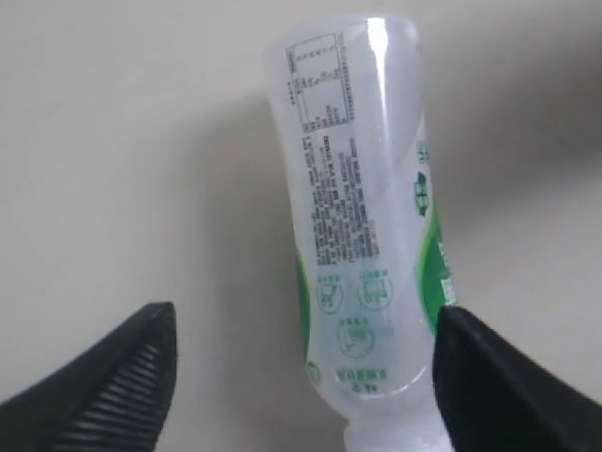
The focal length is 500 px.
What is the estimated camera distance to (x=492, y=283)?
242mm

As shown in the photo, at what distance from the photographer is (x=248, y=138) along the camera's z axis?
0.26 m

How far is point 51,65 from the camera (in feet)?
0.90

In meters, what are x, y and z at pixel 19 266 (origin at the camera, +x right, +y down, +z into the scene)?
(-0.149, 0.022, 0.273)

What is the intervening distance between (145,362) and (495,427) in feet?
0.21

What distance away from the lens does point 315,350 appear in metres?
0.19

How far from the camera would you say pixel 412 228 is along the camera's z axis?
0.597 ft

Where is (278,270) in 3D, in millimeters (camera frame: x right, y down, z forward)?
(-11, 22, 256)

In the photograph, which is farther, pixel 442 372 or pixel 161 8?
pixel 161 8

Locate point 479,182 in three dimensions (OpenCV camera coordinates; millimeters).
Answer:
(86, -21, 244)

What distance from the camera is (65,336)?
269mm

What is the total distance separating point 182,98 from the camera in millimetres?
264

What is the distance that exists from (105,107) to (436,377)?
0.740 feet

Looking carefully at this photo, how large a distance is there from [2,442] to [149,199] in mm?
209

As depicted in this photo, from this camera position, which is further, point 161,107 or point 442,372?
point 161,107

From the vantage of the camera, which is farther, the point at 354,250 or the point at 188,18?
the point at 188,18

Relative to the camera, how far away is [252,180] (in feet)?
0.85

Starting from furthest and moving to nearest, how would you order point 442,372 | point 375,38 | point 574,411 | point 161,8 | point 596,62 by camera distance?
1. point 161,8
2. point 596,62
3. point 375,38
4. point 442,372
5. point 574,411

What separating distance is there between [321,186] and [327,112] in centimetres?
2.6

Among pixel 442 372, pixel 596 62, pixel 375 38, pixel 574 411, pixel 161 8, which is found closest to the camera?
pixel 574 411

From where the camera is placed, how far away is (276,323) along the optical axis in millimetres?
255

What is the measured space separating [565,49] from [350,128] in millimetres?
136

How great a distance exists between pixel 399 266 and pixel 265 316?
98mm
